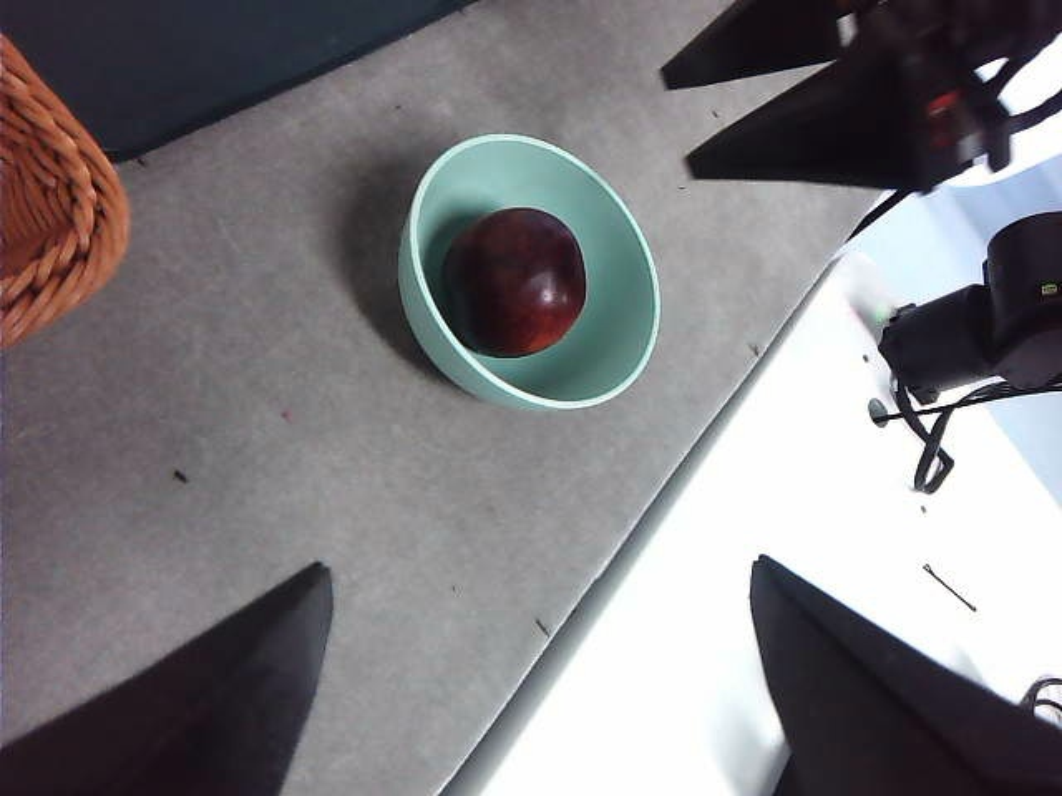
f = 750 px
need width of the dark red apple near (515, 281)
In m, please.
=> 0.060 m.
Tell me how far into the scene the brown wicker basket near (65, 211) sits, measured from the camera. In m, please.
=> 0.215 m.
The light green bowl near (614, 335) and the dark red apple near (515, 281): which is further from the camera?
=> The light green bowl.
